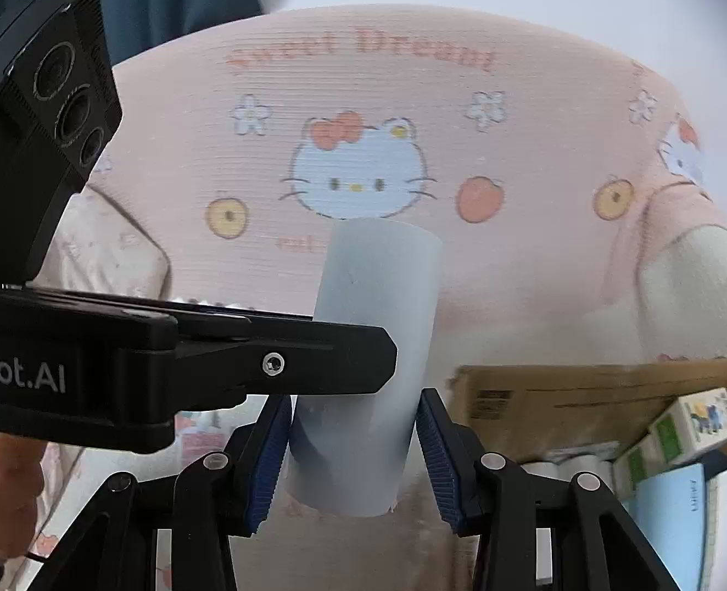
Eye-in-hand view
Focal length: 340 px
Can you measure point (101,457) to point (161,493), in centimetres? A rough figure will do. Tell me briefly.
The distance from point (101,457) to point (161,493) is 23 centimetres.
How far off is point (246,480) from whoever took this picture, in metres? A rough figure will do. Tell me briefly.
Point (246,480) lies at roughly 0.07 metres from the camera.
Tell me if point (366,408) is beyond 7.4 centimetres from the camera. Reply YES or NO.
YES
